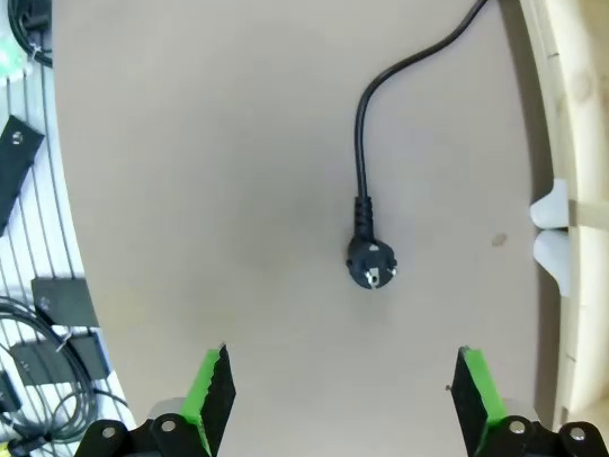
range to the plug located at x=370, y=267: 11.3 inches
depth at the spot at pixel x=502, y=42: 12.1 inches
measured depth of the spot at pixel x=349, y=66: 12.0 inches
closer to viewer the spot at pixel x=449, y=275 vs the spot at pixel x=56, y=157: the spot at pixel x=449, y=275
